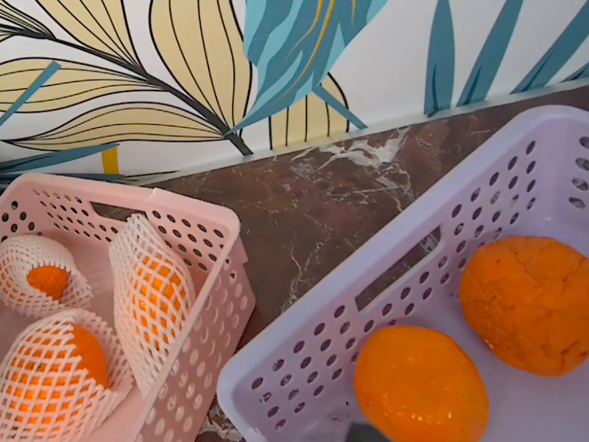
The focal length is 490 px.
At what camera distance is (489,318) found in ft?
1.043

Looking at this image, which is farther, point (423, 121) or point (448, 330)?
point (423, 121)

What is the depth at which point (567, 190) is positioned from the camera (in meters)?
0.378

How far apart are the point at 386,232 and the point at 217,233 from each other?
113 millimetres

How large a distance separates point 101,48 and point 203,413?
12.23 inches

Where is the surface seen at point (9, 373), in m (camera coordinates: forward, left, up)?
(0.327, 0.205, -0.108)

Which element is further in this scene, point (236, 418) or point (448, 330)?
point (448, 330)

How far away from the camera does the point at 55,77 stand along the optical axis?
17.53 inches

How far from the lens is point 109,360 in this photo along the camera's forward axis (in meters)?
0.354

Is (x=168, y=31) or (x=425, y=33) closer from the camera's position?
(x=168, y=31)

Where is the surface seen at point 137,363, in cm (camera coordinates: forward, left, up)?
(33.4, 10.7, -9.2)

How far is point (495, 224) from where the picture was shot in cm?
37.0

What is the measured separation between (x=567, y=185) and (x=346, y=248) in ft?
0.446

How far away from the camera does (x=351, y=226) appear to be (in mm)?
432

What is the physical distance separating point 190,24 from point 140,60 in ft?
0.196

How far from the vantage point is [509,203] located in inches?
14.54

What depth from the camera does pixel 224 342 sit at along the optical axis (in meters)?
0.358

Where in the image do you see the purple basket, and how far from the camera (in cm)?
[421, 231], 32.1 cm
